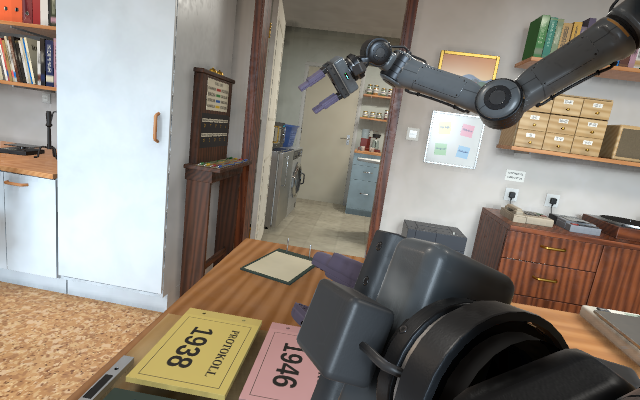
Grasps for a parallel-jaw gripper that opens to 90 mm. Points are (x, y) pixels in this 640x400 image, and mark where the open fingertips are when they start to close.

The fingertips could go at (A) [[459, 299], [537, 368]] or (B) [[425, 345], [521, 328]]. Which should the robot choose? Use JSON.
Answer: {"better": "A", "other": "slips"}

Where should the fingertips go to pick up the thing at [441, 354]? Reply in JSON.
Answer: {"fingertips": [[437, 302], [536, 376]]}

